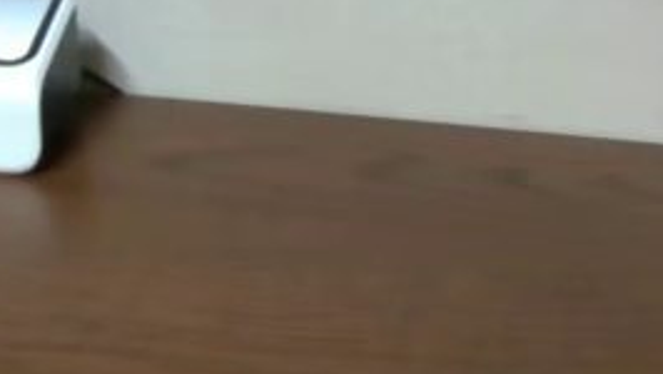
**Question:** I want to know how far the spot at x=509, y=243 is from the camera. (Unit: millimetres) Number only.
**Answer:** 457

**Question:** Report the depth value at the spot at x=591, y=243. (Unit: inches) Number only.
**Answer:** 18.2

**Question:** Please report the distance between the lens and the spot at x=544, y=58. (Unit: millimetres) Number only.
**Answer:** 575

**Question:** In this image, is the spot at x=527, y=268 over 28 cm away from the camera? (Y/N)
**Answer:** Y.

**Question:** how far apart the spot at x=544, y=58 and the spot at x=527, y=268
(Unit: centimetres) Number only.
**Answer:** 19.9

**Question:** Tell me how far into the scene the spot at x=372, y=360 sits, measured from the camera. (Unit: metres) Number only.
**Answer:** 0.361

